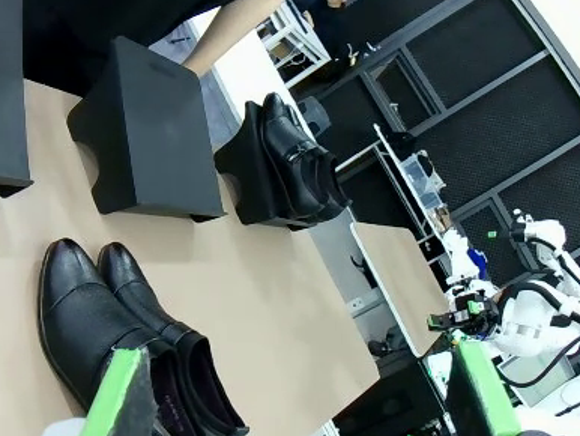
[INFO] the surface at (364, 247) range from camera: 211.7 cm
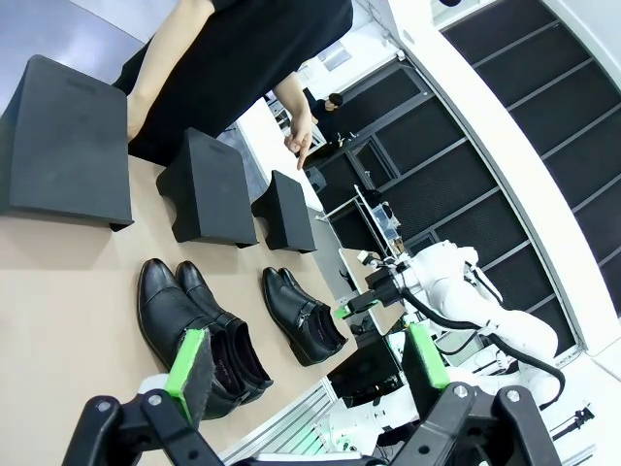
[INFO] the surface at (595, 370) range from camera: 250.8 cm
